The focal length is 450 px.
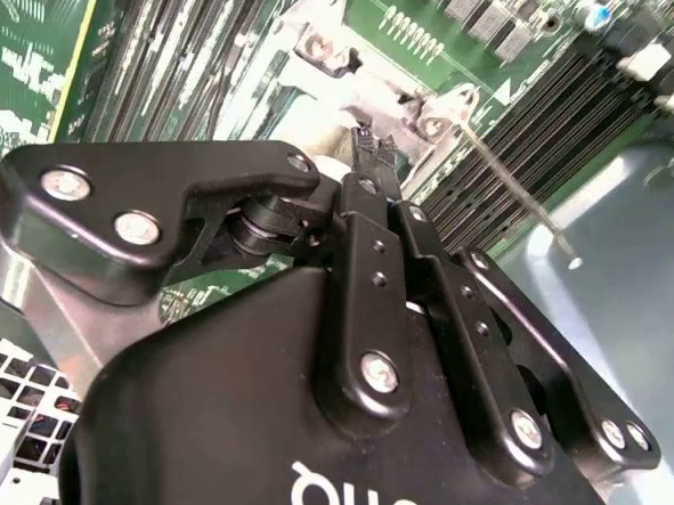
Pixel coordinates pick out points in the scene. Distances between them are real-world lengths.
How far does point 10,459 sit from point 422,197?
20.1 cm

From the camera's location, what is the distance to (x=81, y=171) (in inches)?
3.02

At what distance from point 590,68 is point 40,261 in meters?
0.162

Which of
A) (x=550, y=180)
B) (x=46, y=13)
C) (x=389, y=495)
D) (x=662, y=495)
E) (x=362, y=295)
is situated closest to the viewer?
(x=389, y=495)

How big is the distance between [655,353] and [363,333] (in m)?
0.109

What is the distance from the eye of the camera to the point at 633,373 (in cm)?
13.6

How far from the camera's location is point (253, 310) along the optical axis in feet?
0.253

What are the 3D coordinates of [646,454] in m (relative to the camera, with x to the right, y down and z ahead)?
(0.063, 0.041, 0.092)

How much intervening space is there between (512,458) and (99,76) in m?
0.150

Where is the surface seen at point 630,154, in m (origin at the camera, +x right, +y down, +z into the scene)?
(0.109, -0.037, 0.168)

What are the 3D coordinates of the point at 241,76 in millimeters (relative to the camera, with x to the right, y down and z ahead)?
(-32, -58, 148)

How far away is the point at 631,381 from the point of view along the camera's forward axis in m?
0.136

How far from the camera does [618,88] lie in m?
0.141

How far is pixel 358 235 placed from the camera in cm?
10.1

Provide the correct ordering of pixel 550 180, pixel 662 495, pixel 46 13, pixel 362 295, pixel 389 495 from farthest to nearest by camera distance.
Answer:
pixel 550 180
pixel 46 13
pixel 662 495
pixel 362 295
pixel 389 495

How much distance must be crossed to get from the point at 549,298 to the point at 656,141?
0.220ft

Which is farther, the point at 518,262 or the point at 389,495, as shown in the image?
the point at 518,262

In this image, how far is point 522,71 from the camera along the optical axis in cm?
14.9

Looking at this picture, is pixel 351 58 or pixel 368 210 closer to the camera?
pixel 368 210

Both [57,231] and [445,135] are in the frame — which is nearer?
[57,231]

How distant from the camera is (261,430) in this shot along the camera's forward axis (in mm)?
61

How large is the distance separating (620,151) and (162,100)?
16.6 centimetres

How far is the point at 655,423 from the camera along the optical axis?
0.126 m
